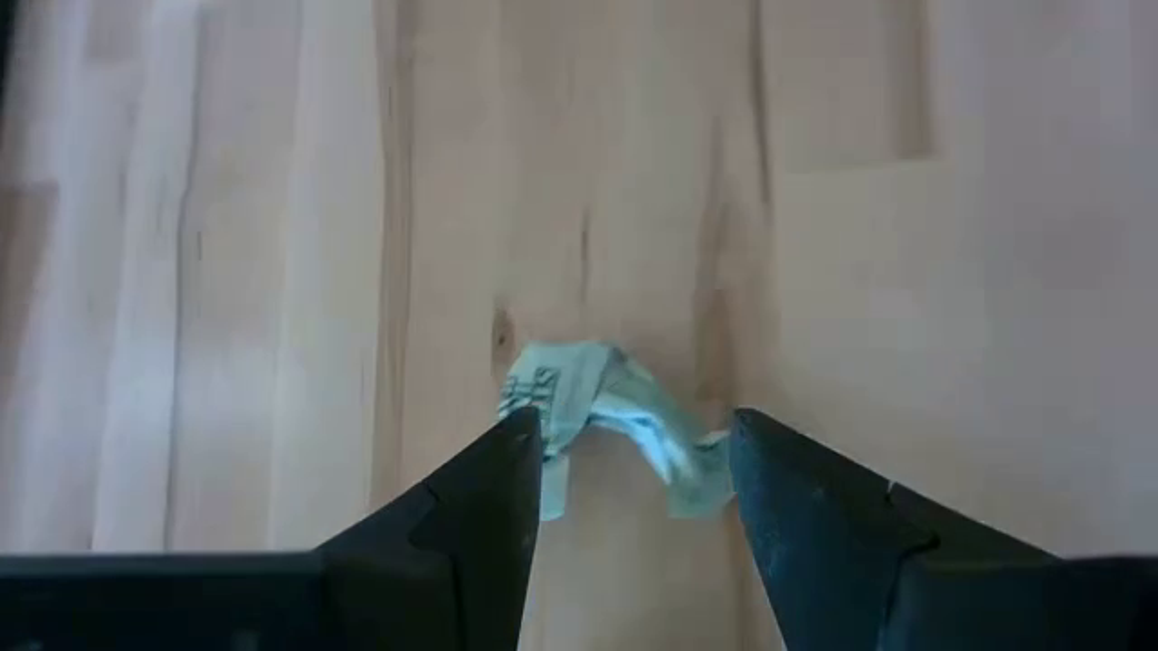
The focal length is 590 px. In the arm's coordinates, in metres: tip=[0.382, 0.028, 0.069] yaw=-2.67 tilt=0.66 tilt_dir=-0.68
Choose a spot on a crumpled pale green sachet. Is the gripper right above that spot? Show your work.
Crumpled pale green sachet: pixel (607, 420)
Going straight down, the gripper lands at: (677, 445)
Error right in the picture ≈ -0.021 m
Error up in the picture ≈ 0.007 m
Picture right, in the arm's axes = (cos(yaw), sin(yaw)) = (cos(-2.67), sin(-2.67)) = (-0.891, -0.454)
Picture up, in the arm's axes = (-sin(yaw), cos(yaw)) = (0.454, -0.891)
Move = error right × picture right + error up × picture up = -0.021 × (-0.891, -0.454) + 0.007 × (0.454, -0.891) = (0.022, 0.003) m
New position = tip + move = (0.382, 0.028) + (0.022, 0.003) = (0.404, 0.031) m
Distance to move = √(0.022² + 0.003²) = 0.022 m
Lined up (within 0.02 m)? 0.022 ≥ 0.02, so no
